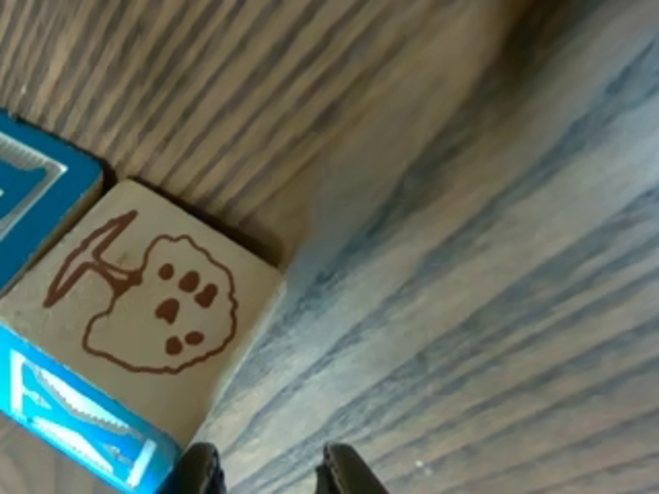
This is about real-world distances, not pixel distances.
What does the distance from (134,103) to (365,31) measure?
0.04 metres

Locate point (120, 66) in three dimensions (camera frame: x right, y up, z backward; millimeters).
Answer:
(-28, 24, -87)

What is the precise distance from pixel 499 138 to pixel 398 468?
8.5 centimetres

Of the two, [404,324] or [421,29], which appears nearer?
[421,29]

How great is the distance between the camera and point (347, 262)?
0.10 m

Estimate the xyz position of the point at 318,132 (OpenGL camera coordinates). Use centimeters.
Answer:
(-0.2, 1.5, -8.6)

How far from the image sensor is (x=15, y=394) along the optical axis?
9.3 cm

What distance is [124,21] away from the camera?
0.08 meters

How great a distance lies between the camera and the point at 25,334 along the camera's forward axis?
82 millimetres

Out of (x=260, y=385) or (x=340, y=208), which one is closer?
(x=340, y=208)

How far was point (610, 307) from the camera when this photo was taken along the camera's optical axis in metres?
0.09

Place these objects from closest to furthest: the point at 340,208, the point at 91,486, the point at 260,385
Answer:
the point at 340,208 → the point at 260,385 → the point at 91,486

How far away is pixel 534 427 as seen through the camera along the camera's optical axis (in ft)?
0.38

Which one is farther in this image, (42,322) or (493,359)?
(493,359)

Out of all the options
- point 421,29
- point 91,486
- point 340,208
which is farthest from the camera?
point 91,486

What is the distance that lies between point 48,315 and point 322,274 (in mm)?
41

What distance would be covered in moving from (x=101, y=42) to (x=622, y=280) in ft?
0.24

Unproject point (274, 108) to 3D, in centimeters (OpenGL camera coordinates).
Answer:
(-0.7, 1.8, -8.5)

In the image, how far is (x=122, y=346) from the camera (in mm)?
86

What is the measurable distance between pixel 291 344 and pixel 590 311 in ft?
0.17

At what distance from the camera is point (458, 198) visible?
0.09m

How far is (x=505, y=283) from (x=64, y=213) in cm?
6.3

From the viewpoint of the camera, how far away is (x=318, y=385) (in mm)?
128
